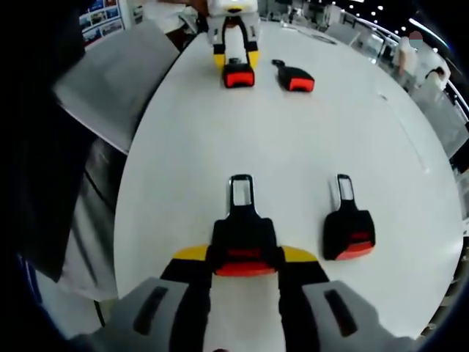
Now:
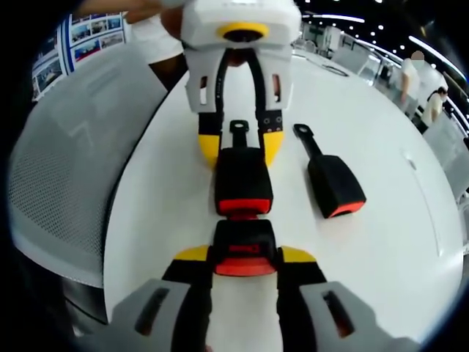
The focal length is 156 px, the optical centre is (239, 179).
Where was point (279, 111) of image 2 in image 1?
[255, 42]
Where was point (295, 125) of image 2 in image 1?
[273, 60]
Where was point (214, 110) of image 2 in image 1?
[221, 43]
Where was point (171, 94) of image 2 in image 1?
[185, 51]
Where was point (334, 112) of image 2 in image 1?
[307, 58]
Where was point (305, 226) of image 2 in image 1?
[275, 93]
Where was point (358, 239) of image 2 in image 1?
[318, 106]
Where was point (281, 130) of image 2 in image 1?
[257, 50]
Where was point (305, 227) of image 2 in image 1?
[275, 94]
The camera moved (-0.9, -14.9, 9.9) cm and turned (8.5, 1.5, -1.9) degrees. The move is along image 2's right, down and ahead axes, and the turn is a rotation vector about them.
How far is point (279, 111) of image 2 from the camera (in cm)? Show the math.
Match in image 1: (255, 42)
Lens distortion: too large to triangulate
Depth: about 13.4 cm
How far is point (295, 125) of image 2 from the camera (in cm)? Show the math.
Match in image 1: (273, 60)
Lens distortion: too large to triangulate
Depth: about 22.4 cm
